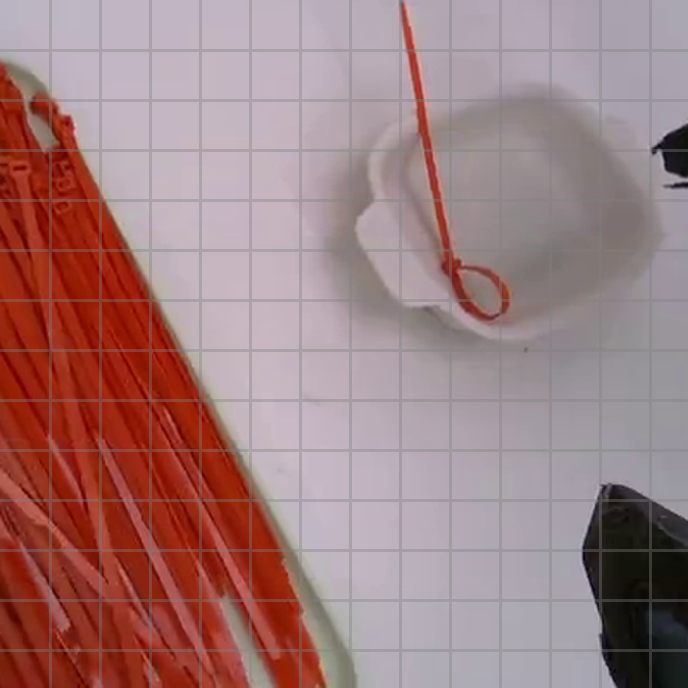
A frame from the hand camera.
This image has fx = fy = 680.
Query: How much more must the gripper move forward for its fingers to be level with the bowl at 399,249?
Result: 9.9 in
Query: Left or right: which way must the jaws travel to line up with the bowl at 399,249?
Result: right
